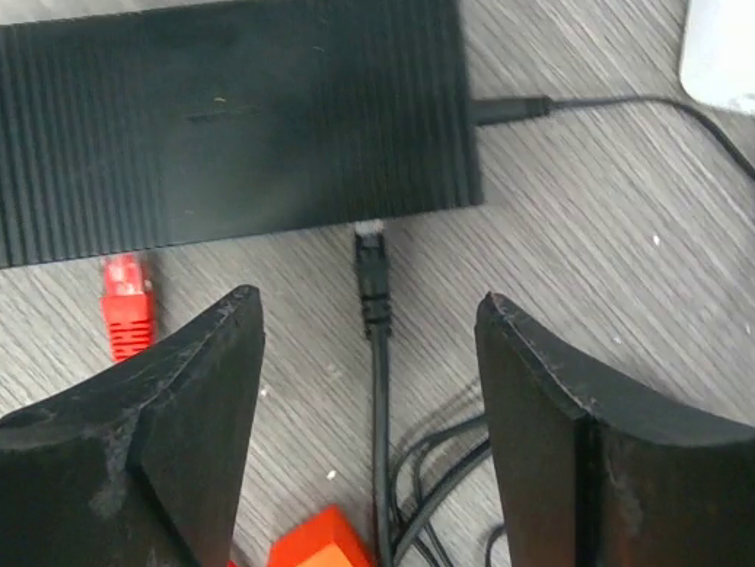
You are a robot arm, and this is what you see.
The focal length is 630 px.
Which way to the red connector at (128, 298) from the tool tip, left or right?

Left, judging by the image.

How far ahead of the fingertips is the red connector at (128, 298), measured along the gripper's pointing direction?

Around 19 mm forward.

